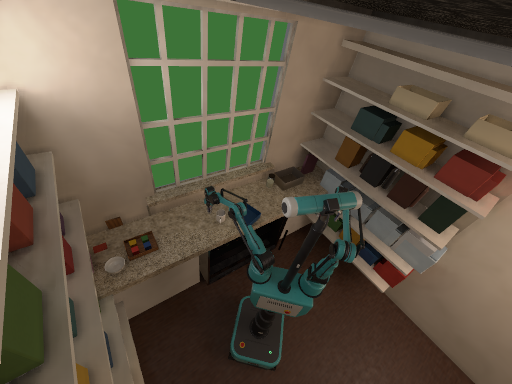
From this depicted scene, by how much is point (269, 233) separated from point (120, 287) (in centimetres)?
183.7

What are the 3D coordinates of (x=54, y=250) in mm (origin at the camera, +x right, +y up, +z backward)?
(-801, -232, -861)

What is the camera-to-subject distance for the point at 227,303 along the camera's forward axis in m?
2.440

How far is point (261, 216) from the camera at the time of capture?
2238mm

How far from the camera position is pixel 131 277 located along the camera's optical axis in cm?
160.0

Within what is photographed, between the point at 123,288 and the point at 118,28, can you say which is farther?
the point at 123,288

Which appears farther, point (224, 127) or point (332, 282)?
point (332, 282)

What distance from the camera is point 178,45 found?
139.0 centimetres

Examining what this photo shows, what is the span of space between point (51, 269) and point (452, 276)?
3.067m

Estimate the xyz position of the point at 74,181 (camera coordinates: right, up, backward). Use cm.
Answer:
(-123.1, 7.1, -147.0)

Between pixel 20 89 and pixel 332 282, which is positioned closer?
pixel 20 89

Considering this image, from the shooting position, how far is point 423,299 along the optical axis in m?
2.446

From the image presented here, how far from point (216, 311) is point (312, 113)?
2417 millimetres

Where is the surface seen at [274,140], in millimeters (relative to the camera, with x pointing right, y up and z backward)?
(204, 568, -2388)

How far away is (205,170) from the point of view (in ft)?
6.962

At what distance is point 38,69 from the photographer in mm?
1049

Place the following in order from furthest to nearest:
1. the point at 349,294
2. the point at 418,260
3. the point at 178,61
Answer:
the point at 349,294, the point at 418,260, the point at 178,61

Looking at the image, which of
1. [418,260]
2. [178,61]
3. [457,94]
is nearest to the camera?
[178,61]

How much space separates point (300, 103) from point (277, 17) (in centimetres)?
83.4

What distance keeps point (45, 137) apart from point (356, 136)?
7.742 feet

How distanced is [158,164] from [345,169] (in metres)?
1.904

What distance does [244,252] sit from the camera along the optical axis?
9.398 ft

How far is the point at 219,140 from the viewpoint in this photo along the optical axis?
2068 millimetres
